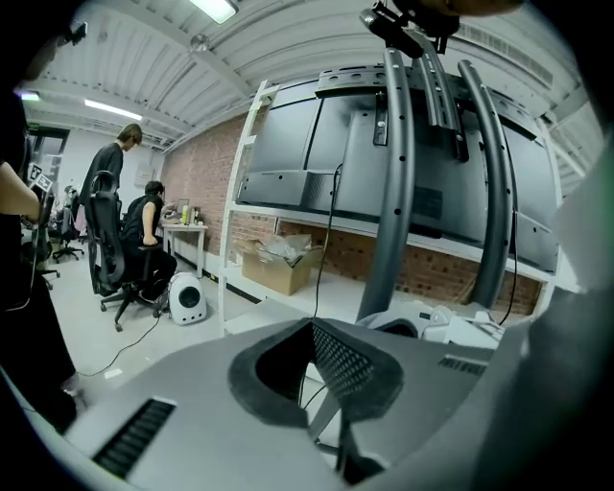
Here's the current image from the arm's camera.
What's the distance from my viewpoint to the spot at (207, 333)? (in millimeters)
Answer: 973mm
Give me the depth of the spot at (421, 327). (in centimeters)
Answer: 12cm
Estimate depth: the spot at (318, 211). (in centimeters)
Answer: 39cm
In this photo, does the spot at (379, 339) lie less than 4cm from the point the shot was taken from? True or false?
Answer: false
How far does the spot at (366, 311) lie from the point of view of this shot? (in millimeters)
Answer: 231mm
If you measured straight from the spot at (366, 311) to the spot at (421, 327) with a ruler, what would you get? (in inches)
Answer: 4in
